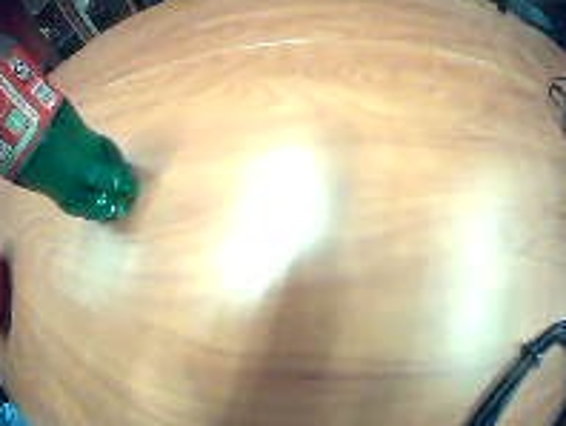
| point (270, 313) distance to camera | 4.2 inches |
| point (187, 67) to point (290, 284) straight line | 10.6 inches |
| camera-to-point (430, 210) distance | 4.3 inches |
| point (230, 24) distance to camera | 9.8 inches |
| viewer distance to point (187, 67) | 8.5 inches |
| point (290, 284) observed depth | 4.3 inches |
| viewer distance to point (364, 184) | 4.8 inches |
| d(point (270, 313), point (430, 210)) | 4.2 inches |
